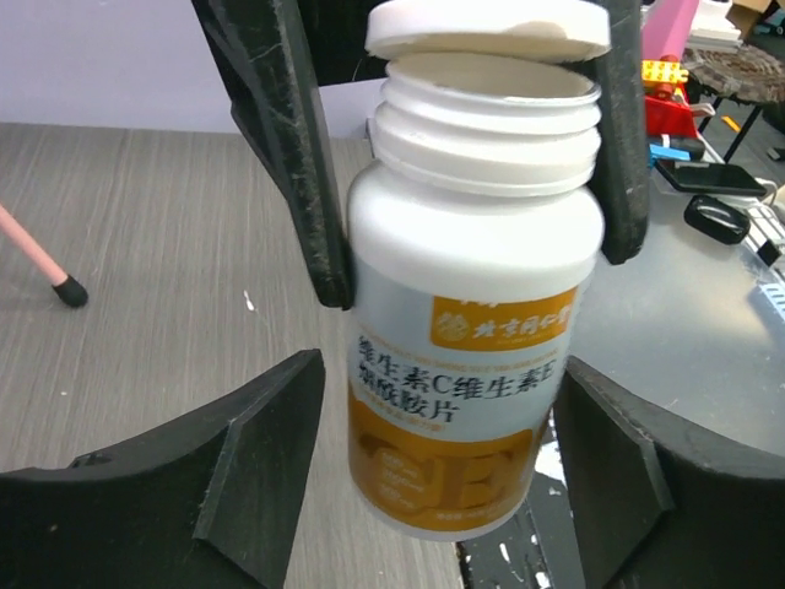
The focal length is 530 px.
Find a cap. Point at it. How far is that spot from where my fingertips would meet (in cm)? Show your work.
Where the fingertips would meet: at (432, 361), depth ≈ 14.9 cm
Cap: at (488, 27), depth ≈ 7.3 cm
Forward = object depth - fingertip depth = 7.3 - 14.9 = -7.6 cm
Right of the fingertips ≈ 0.9 cm
Down from the fingertips ≈ -5.5 cm
Straight-line distance = √(forward² + right² + down²) = √((-7.6)² + 0.9² + (-5.5)²) = 9.4 cm
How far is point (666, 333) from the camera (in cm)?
59.8
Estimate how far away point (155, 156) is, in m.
0.625
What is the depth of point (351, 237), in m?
0.096
